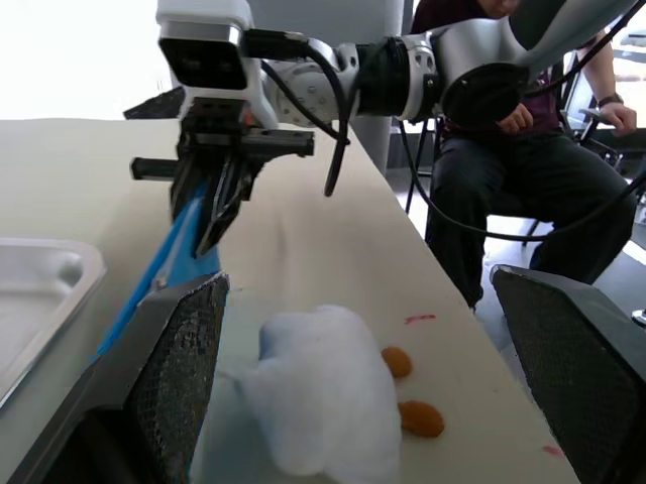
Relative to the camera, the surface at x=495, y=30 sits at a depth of 28.7 cm.
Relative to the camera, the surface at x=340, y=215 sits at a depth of 37.7 cm.
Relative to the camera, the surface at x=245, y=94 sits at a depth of 23.2 cm.
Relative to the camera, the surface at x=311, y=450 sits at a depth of 14.8 cm.
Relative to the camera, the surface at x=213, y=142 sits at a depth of 23.4 cm.
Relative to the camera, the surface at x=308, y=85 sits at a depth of 28.8 cm.
